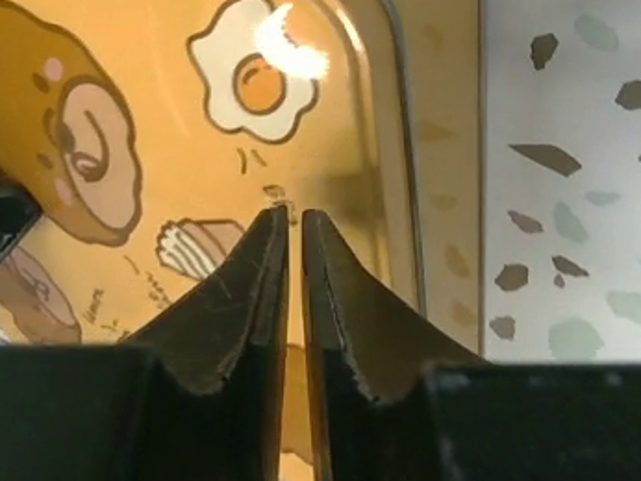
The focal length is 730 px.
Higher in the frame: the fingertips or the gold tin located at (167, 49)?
the gold tin located at (167, 49)

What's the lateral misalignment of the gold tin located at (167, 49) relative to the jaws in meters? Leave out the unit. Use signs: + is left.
0.026

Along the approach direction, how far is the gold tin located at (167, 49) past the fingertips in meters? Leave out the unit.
0.030

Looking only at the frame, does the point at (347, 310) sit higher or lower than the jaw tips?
lower

